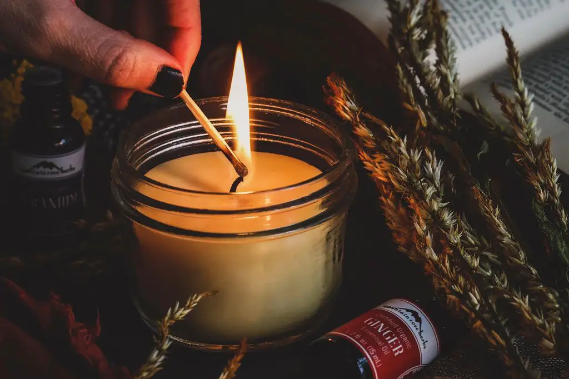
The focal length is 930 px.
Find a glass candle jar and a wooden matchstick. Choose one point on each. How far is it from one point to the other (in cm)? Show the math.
Glass candle jar: at (238, 227), depth ≈ 30.1 cm
Wooden matchstick: at (215, 135), depth ≈ 32.0 cm
Gap in the image plane ≈ 3.2 cm
Depth gap = 32.0 - 30.1 = 1.9 cm
Total distance = sqrt(gap in the image plane^2 + depth gap^2) = sqrt(3.2^2 + 1.9^2) = 3.7 cm
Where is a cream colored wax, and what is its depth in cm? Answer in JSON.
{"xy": [240, 263], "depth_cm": 30.5}
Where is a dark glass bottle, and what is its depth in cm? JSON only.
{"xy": [46, 158], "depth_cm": 38.9}
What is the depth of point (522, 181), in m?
0.352
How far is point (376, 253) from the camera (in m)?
0.386
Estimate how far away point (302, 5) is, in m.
0.406
